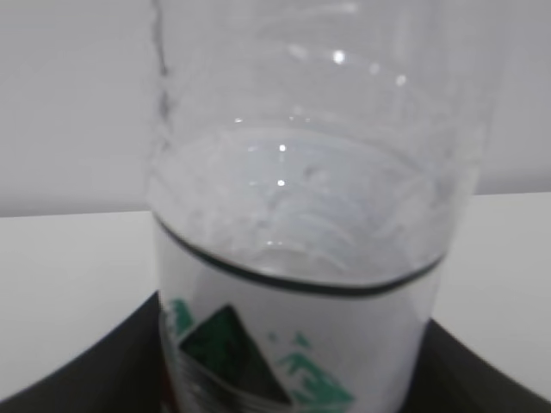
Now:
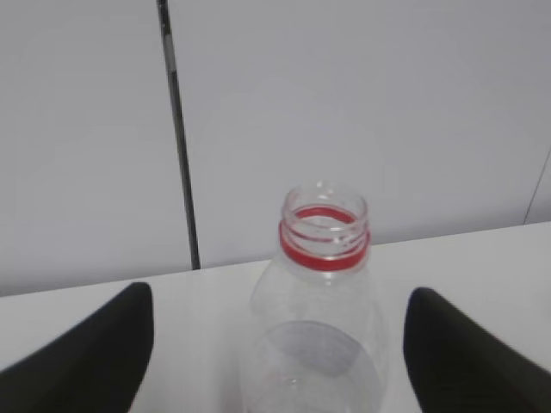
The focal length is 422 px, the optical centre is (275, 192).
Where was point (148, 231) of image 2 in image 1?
[100, 149]
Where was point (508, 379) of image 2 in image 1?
on the gripper
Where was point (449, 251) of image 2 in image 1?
[493, 212]
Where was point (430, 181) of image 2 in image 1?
[475, 118]
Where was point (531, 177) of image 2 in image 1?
out of view
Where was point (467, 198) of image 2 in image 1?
[519, 148]
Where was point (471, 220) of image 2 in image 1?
[519, 180]
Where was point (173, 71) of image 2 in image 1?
out of view
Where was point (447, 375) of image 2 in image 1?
on the gripper
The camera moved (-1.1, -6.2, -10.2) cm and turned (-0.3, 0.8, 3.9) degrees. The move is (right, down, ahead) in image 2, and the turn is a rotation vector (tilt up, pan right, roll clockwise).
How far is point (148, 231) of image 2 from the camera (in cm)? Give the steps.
In image 1: (100, 149)
Lens distortion: small
Without the rotation = (100, 149) rotated by (0.3, -0.8, -3.9) degrees = (90, 159)
Shift in y = 159 − 231 = -72 px
Pixels from centre = 159 − 192 = -33 px
Depth = (focal length × move down − pixels from centre × move ahead) ÷ shift = (422 × (-6.2) − (-33) × (-10.2)) ÷ (-72) = (-2616.4 − 336.6) ÷ (-72) = -2953 ÷ (-72) = 41.0 cm
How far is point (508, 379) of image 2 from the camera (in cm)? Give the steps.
In image 1: it moves with the camera, so can't triangulate
Depth by eye ≈ 7.4 cm
